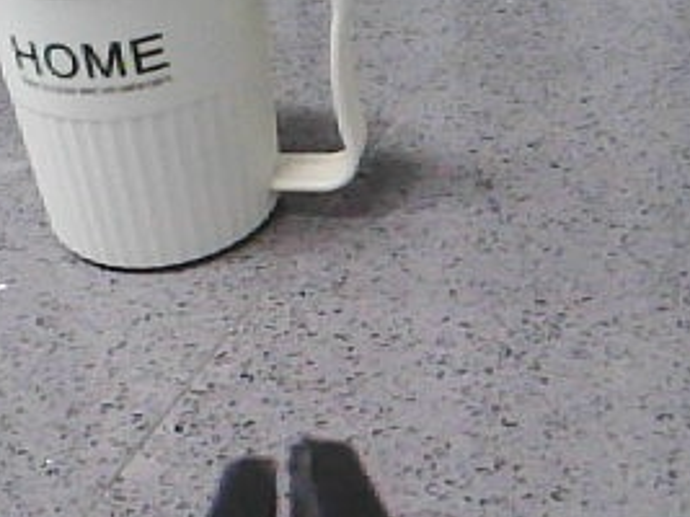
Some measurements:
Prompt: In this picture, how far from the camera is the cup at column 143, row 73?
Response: 33.2 cm

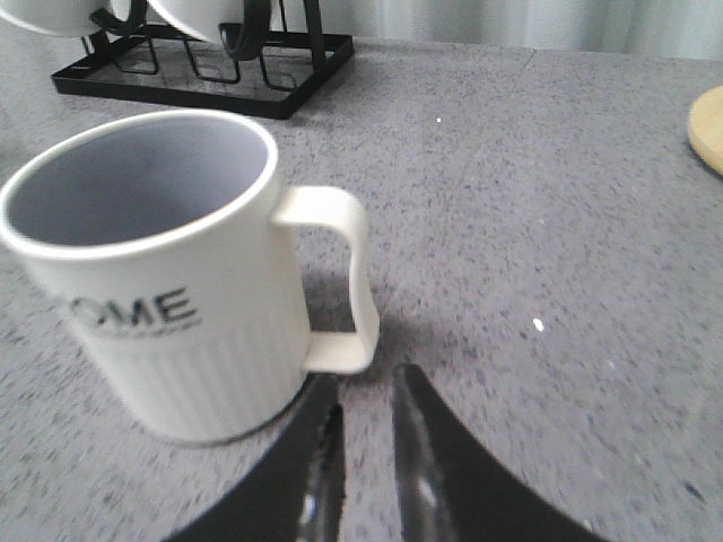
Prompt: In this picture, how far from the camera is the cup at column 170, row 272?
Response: 14.1 cm

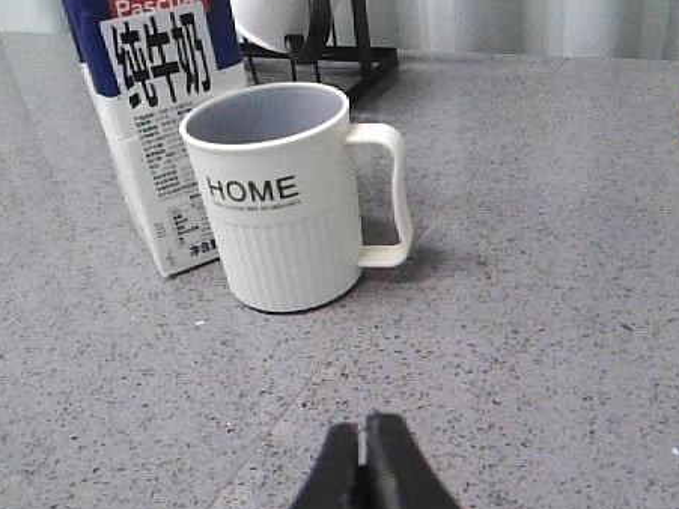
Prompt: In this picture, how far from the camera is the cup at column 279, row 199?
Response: 33.8 cm

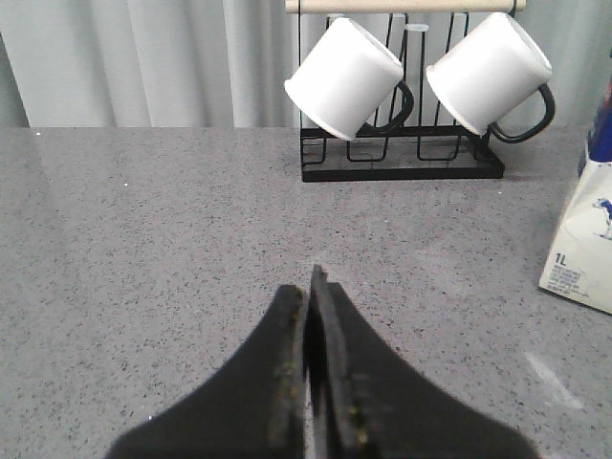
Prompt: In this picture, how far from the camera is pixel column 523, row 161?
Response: 57.4 cm

